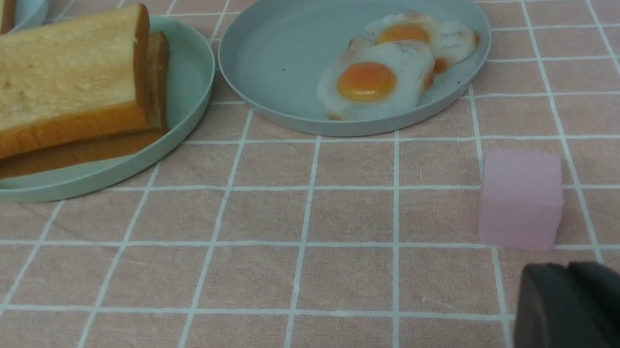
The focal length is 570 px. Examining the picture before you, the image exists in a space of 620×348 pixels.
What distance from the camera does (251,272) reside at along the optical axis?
0.287 m

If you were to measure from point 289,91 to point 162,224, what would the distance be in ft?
0.425

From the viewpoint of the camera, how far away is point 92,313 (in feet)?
0.924

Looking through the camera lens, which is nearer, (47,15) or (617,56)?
(617,56)

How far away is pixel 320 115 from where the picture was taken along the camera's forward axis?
14.43 inches

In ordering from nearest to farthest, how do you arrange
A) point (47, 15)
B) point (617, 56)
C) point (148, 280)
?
point (148, 280)
point (617, 56)
point (47, 15)

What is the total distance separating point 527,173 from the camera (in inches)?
10.31

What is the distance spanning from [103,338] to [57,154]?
13.1cm

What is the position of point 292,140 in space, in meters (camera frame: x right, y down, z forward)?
(-0.011, -0.021, 0.355)

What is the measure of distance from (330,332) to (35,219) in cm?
18.8

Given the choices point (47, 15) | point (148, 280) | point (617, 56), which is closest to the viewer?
point (148, 280)

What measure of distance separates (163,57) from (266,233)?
183mm

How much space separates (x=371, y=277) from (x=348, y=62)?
168 millimetres

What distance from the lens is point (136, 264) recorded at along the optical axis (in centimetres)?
30.0

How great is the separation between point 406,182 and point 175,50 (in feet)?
0.720

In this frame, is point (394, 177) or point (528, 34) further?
point (528, 34)

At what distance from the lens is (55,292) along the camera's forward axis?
0.963 feet

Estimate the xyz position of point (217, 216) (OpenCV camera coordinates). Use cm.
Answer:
(-5.1, 2.3, 31.7)

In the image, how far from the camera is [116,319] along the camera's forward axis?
27.7 centimetres

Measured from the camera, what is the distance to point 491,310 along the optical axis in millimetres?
252

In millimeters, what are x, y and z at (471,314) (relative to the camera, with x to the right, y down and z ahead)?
(73, 63, 253)

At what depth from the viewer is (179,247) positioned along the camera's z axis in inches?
11.99

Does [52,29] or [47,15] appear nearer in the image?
[52,29]
